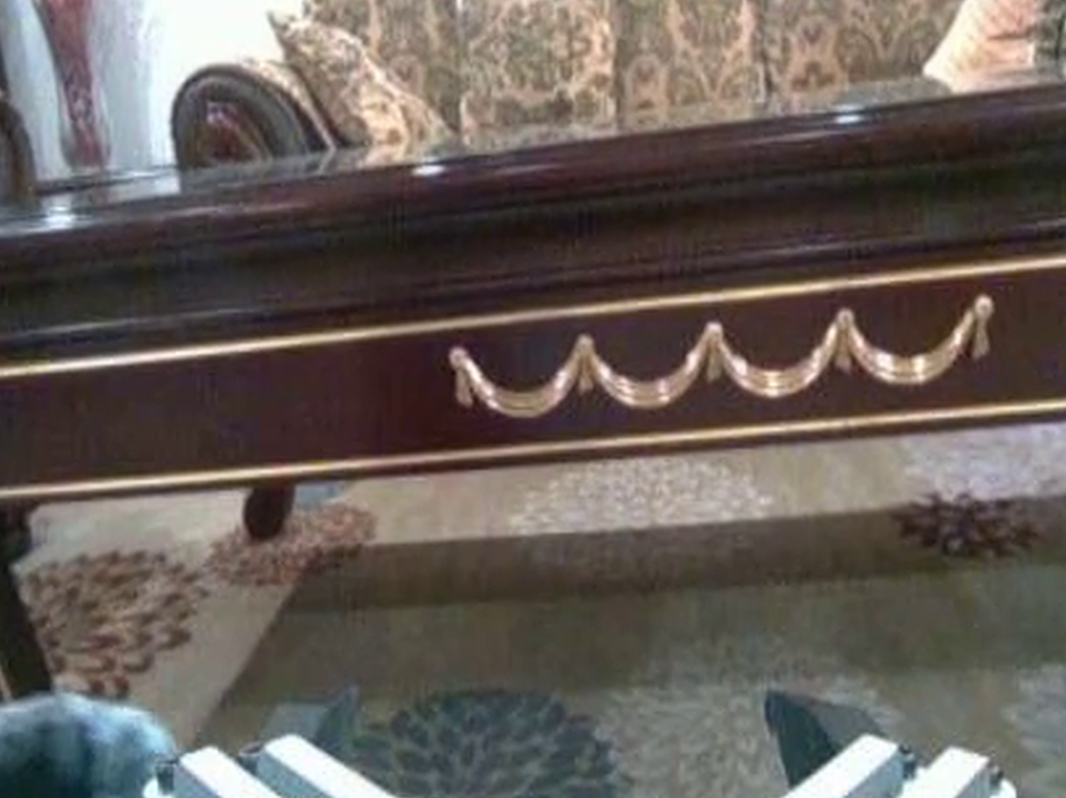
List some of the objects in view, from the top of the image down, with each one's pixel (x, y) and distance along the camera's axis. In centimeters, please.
patterned cushion: [363, 103], 196.2 cm
tall vase: [82, 129], 269.1 cm

